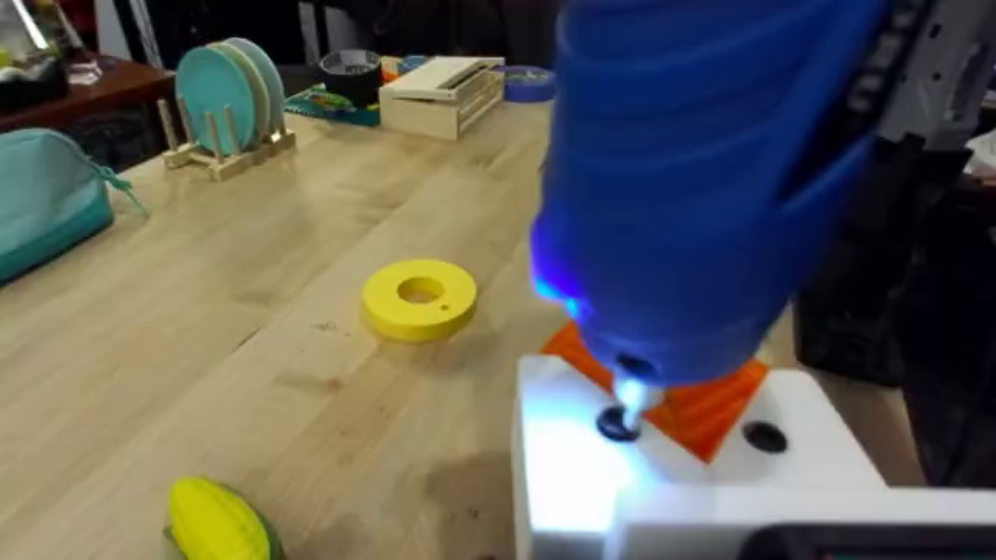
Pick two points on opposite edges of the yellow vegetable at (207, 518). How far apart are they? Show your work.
Physical size ≈ 4.9 cm
Edge pixels: (168, 518), (265, 518)
Apparent size = 265 - 168 = 97 px
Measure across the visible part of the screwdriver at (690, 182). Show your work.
Physical size ≈ 5.0 cm
Edge pixels: (547, 165), (844, 202)
Apparent size = √((844 - 547)² + (202 - 165)²) = 299 px
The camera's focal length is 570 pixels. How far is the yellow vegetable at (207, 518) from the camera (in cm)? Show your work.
Depth = focal length · physical size / apparent size = 570 · 4.9 / 97 = 28.8 cm
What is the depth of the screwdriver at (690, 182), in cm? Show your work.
Depth = focal length · physical size / apparent size = 570 · 5.0 / 299 = 9.5 cm
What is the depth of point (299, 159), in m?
0.69
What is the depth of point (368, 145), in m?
0.73
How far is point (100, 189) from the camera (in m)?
0.54
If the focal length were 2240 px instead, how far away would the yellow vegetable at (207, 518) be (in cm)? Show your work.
Depth = focal length · physical size / apparent size = 2240 · 4.9 / 97 = 113.2 cm
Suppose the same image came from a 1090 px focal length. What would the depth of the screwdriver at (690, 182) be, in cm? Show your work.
Depth = focal length · physical size / apparent size = 1090 · 5.0 / 299 = 18.2 cm
